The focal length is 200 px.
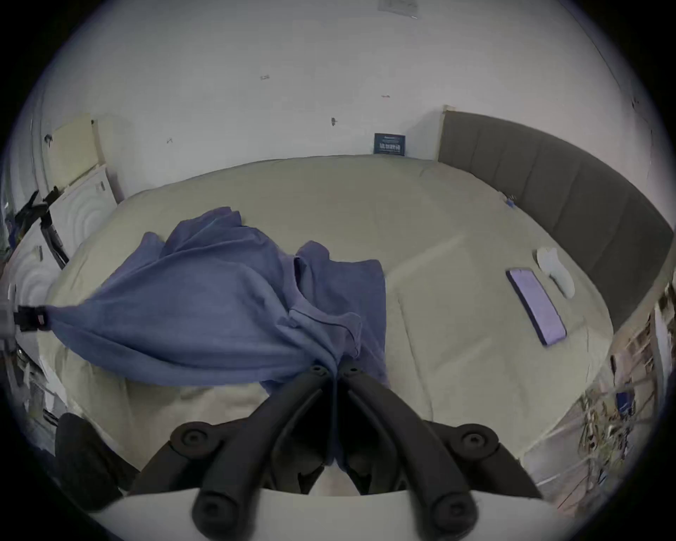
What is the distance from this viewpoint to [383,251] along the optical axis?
0.323 metres

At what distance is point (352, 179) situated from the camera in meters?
0.593

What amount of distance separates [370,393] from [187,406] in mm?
206

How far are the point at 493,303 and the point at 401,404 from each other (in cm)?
27.3

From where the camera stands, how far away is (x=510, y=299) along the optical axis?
0.243 m

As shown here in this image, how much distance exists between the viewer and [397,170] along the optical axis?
676 millimetres

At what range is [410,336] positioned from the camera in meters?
0.218

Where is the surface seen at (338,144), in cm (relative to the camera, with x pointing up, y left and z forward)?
(67.4, -0.2, 92.8)

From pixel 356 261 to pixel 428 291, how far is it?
0.116 m

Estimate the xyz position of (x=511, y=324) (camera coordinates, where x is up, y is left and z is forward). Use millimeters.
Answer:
(-78, -251, 211)

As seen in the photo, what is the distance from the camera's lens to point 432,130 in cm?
86.5

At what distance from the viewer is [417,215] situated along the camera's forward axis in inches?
16.17

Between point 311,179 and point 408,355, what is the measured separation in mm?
581

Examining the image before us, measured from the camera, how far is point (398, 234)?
357 millimetres

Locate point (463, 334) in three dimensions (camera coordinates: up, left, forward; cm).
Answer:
(-7.9, -15.8, 21.3)

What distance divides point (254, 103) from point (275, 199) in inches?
29.58

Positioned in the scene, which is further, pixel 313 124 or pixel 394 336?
pixel 313 124

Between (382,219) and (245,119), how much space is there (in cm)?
96.0

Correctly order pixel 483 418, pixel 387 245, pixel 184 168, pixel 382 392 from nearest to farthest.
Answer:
pixel 382 392
pixel 483 418
pixel 387 245
pixel 184 168

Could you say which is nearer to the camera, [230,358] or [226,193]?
[230,358]

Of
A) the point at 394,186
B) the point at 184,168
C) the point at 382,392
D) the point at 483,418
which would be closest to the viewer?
the point at 382,392

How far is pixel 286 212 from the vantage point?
0.426 m
